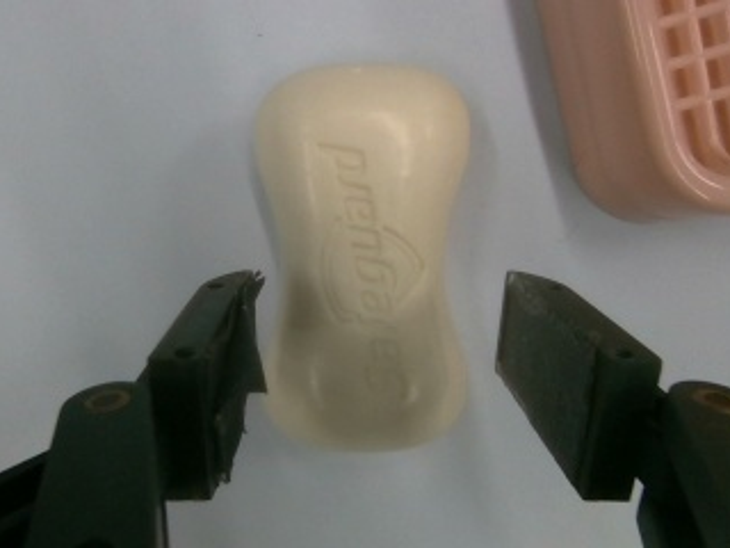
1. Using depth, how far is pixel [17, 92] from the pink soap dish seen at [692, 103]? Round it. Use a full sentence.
Measured point to point, pixel [17, 92] and the pink soap dish seen at [692, 103] are 7 inches apart.
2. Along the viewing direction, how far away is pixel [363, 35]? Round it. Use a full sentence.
The estimated depth of pixel [363, 35] from the camera is 5 inches.
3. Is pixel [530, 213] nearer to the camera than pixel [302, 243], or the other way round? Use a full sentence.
Weighing pixel [302, 243] against pixel [530, 213] for camera distance, the nearer is pixel [302, 243].
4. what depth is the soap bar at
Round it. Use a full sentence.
Relative to the camera, the soap bar sits at a depth of 4 inches.
